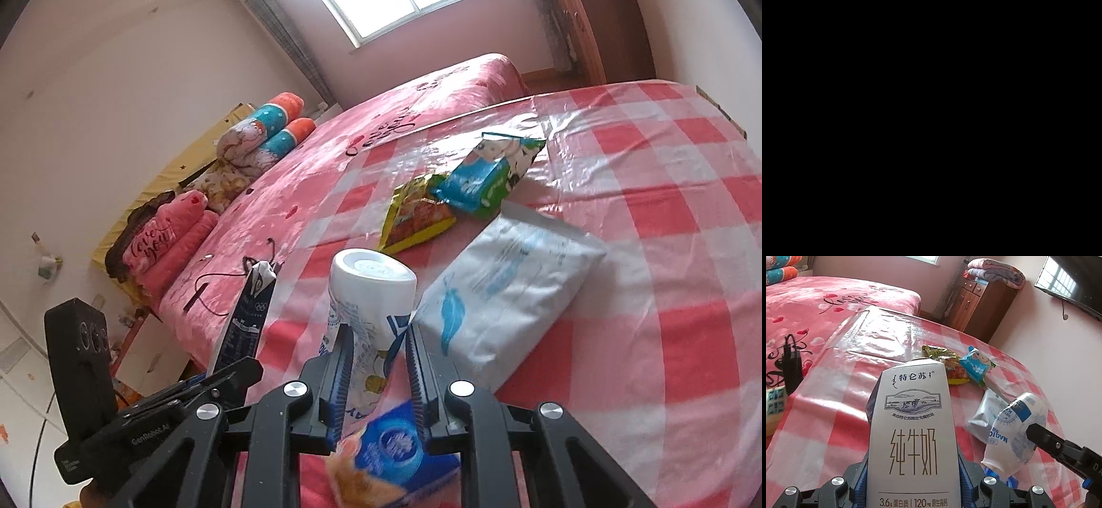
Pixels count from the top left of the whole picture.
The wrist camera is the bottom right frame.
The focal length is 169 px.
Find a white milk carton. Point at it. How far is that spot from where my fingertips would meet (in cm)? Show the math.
Where the fingertips would meet: at (913, 449), depth ≈ 13.1 cm
White milk carton: at (914, 446), depth ≈ 9.6 cm
Ahead = object depth − fingertip depth = 9.6 − 13.1 = -3.5 cm
Right of the fingertips ≈ 0.0 cm
Down from the fingertips ≈ -1.1 cm
Total distance = √(ahead² + right² + down²) = √((-3.5)² + 0.0² + (-1.1)²) = 3.7 cm
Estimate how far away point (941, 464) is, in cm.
9.0
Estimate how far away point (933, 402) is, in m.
0.112
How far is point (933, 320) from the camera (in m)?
2.260
